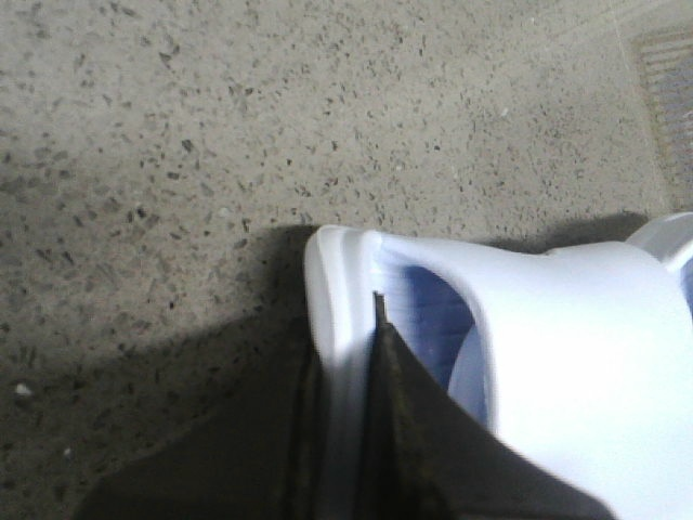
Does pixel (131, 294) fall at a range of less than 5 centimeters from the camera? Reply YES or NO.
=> NO
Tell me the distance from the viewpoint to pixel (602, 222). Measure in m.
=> 0.27 meters
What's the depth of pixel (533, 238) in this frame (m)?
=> 0.22 meters
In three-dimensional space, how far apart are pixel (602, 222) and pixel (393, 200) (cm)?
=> 15 centimeters
